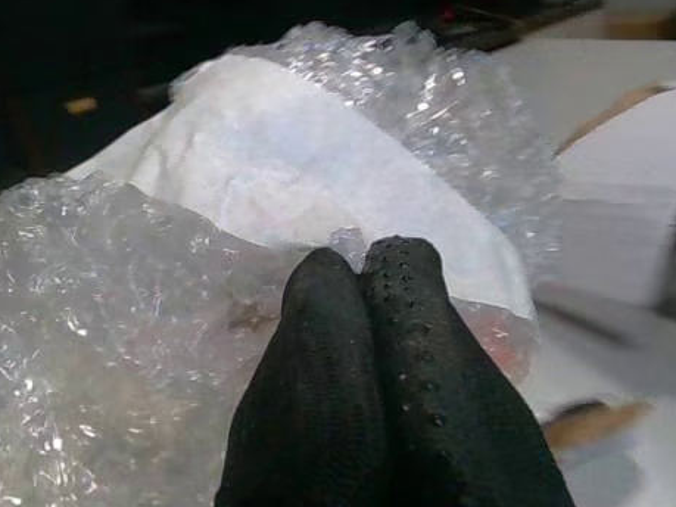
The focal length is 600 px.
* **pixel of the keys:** No keys visible
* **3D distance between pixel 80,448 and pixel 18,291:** 3.0 cm
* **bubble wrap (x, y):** 128,361
